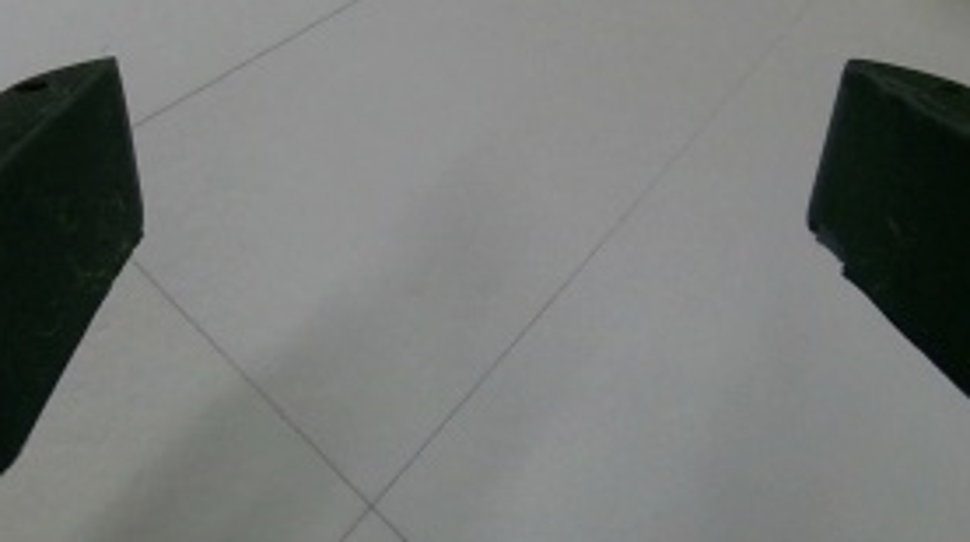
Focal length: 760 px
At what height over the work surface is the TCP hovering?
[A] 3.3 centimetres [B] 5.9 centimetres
[B]
